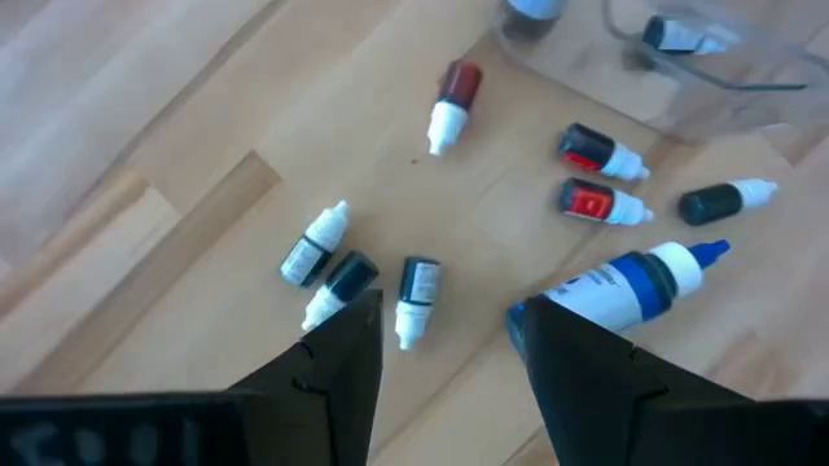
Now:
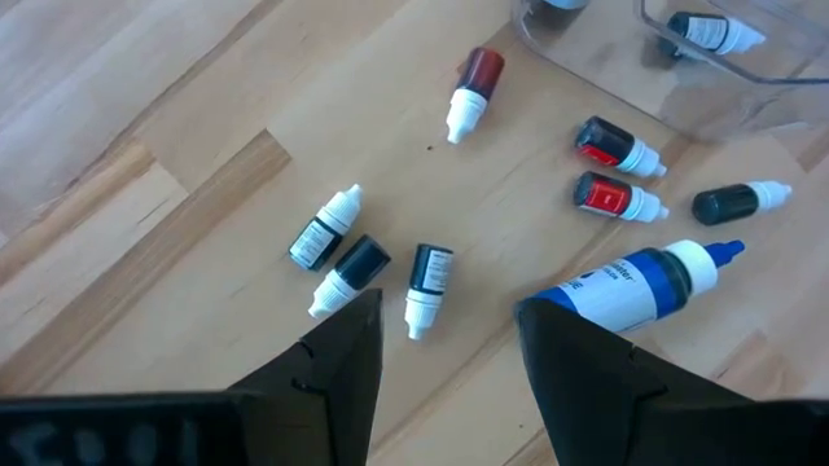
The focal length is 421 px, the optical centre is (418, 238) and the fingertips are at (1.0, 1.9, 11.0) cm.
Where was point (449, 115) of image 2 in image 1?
[430, 128]
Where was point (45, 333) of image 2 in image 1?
[54, 355]
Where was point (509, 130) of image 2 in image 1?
[492, 139]
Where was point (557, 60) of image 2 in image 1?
[536, 68]
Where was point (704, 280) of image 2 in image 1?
[688, 282]
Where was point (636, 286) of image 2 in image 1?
[620, 291]
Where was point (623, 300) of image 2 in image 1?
[608, 305]
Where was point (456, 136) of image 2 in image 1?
[438, 149]
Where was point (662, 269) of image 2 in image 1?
[646, 273]
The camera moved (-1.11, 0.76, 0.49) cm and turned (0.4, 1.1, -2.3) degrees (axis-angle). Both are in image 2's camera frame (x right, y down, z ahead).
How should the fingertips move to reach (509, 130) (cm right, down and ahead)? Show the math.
Match in image 1: (492, 139)
Lens distortion: small
With the camera's turn undone = (492, 139) rotated by (-0.4, -1.1, 2.3) degrees = (487, 145)
Parallax in x = 487 - 509 = -22 px
Pixels from centre = 487 - 418 = 69 px
Depth = (focal length * move right - pixels from centre * move ahead) / parallax = (421 * (-1.11) - 69 * 0.49) / (-22) = (-467.31 - 33.81) / (-22) = -501.12 / (-22) = 22.8 cm
Right of the camera = (x - centre x) * depth / focal length = (509 - 418) * 22.8 / 421 = 4.9 cm
Down from the camera = (y - centre y) * depth / focal length = (130 - 238) * 22.8 / 421 = -5.8 cm
From the fingertips = (right, down, depth) - fingertips = (4.9, -5.8, 22.8) - (1.0, 1.9, 11.0) = (3.9, -7.7, 11.8) cm
Between the fingers? no
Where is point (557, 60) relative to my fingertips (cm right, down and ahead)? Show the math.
Match in image 1: (536, 68)
Lens distortion: small
With the camera's turn undone = (536, 68) rotated by (-0.4, -1.1, 2.3) degrees = (534, 77)
Parallax in x = 534 - 557 = -23 px
Pixels from centre = 534 - 418 = 116 px
Depth = (focal length * move right - pixels from centre * move ahead) / parallax = (421 * (-1.11) - 116 * 0.49) / (-23) = (-467.31 - 56.84) / (-23) = -524.15 / (-23) = 22.8 cm
Right of the camera ≈ 7.6 cm
Down from the camera ≈ -9.8 cm
From the fingertips = (right, down, depth) - fingertips = (7.6, -9.8, 22.8) - (1.0, 1.9, 11.0) = (6.6, -11.7, 11.8) cm
Between the fingers? no
